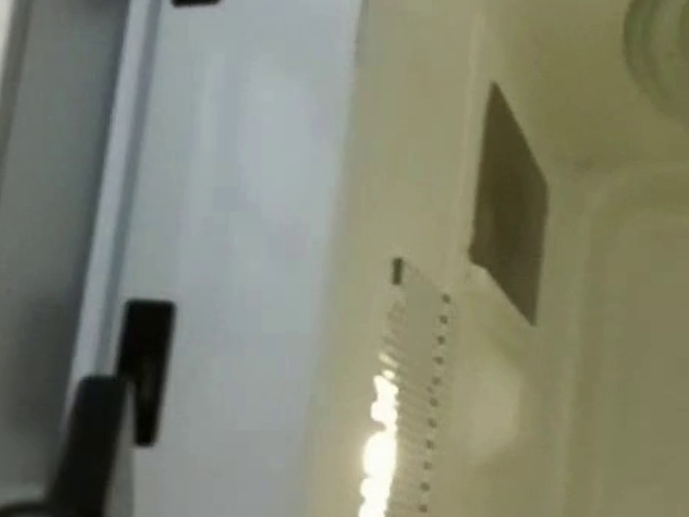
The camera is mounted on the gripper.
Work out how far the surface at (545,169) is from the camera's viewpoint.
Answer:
Around 377 millimetres.
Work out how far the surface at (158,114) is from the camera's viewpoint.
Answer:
Around 206 millimetres.
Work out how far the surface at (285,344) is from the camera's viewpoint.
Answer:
Around 188 millimetres.
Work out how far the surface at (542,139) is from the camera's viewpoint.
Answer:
Around 369 millimetres.
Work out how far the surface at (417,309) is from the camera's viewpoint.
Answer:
Around 239 millimetres.
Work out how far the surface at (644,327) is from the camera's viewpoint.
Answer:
Around 477 millimetres.
